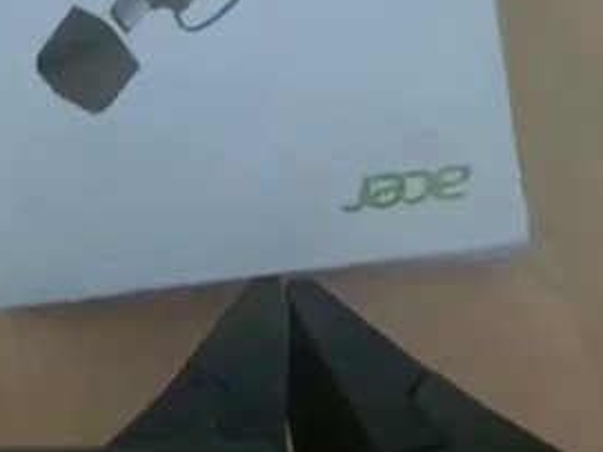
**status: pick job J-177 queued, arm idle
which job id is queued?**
J-177

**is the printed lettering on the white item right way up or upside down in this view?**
The lettering is upside down.

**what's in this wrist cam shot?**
A white box or packet with an upside-down green acer logo and a picture of a dark gadget with a cable lies on a tan surface, with dark gripper fingers at the bottom edge.

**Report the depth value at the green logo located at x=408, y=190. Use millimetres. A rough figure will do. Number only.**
112

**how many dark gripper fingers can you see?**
Two gripper fingers are visible.

